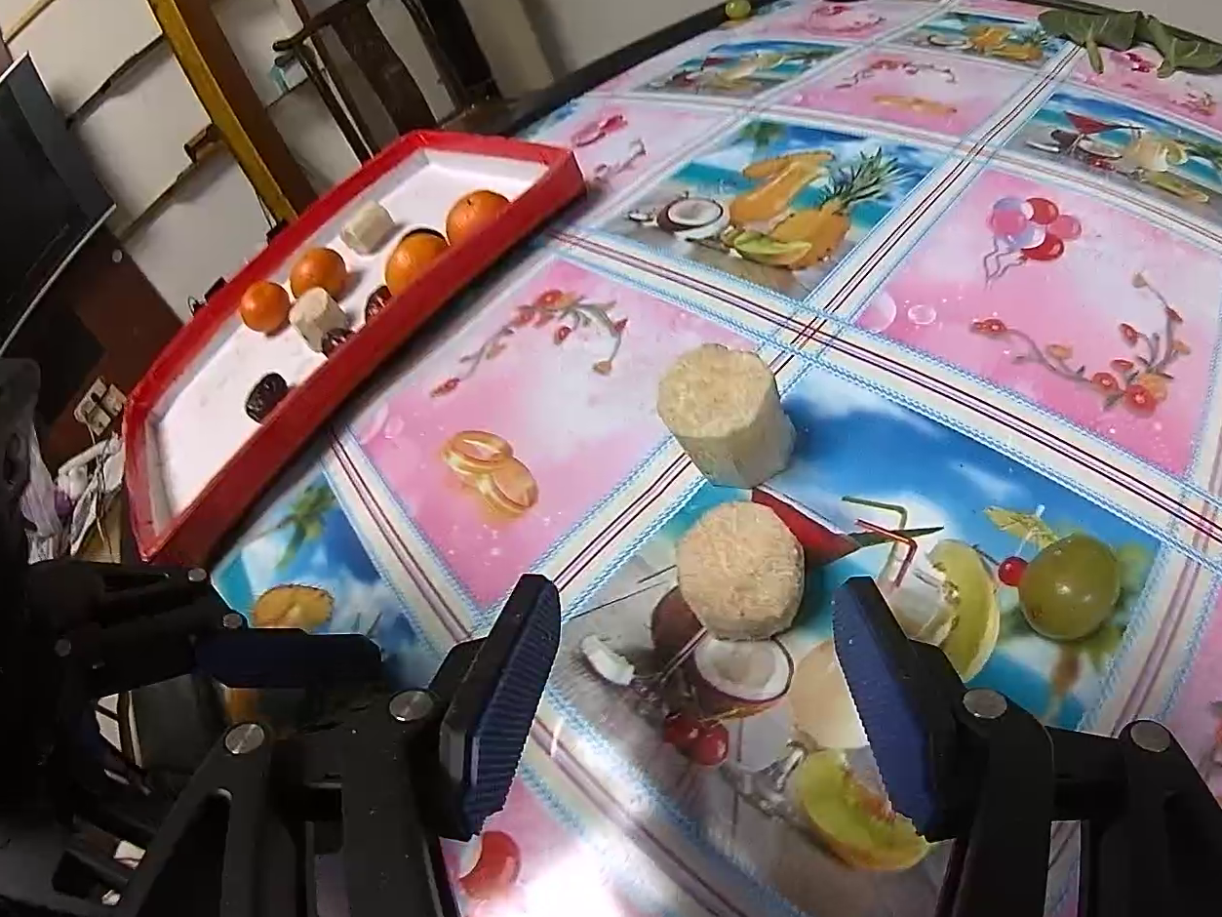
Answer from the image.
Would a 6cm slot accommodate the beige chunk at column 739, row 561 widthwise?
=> yes
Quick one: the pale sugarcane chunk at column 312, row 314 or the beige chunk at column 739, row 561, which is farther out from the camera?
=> the pale sugarcane chunk
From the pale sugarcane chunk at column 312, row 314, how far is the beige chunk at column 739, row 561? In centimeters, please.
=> approx. 26.5cm
